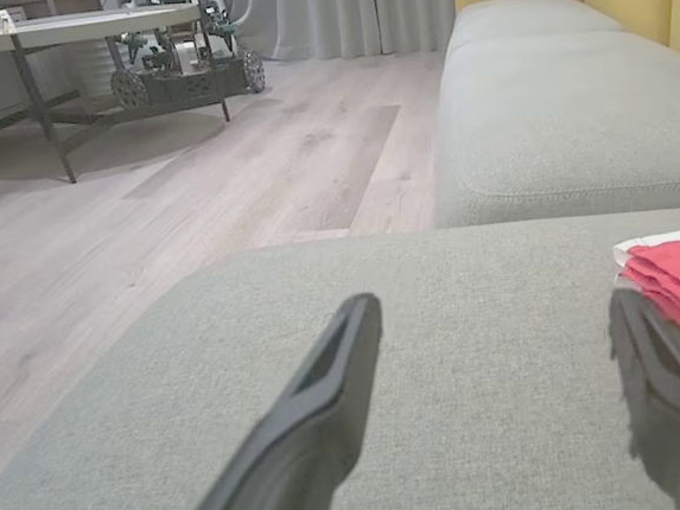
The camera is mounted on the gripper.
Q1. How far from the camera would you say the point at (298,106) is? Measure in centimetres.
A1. 268.2 centimetres, roughly.

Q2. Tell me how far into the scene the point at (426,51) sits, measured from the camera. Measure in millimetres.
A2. The depth is 3712 millimetres.

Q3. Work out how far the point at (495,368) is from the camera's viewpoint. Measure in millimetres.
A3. Roughly 316 millimetres from the viewpoint.

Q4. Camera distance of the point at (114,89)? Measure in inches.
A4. Its depth is about 116.3 inches.

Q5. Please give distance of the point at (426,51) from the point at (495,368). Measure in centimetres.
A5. Straight line: 369.6 centimetres.

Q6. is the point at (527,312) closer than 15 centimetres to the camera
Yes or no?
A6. no

